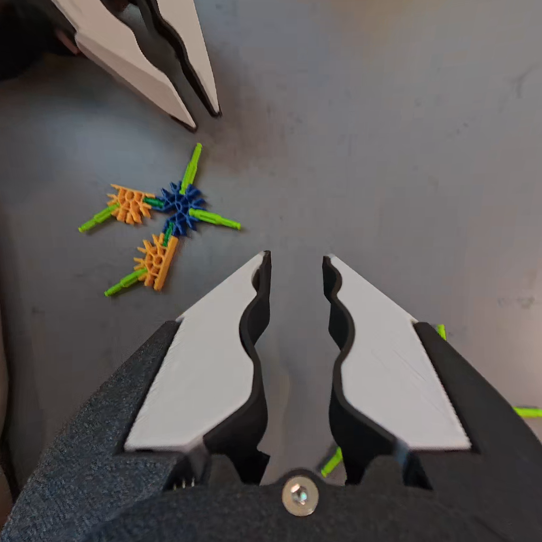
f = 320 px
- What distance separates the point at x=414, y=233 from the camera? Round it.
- Around 0.18 meters.
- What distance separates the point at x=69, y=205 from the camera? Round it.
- Around 0.26 meters.
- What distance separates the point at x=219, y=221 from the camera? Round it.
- Around 0.21 meters.
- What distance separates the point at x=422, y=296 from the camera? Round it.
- Around 0.18 meters.
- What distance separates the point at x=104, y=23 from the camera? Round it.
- Around 0.17 meters.
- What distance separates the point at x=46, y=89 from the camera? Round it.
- Around 0.28 meters.
